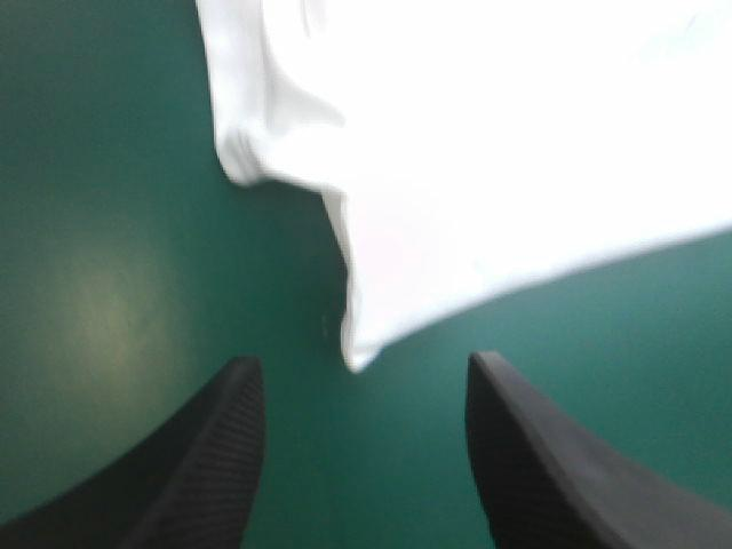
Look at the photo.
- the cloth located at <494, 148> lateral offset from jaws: 5.0 cm right.
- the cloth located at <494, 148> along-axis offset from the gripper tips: 11.4 cm.
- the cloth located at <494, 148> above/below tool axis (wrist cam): 3.0 cm up.
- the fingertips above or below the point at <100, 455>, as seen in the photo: Above.
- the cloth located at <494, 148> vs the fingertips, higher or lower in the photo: Higher.
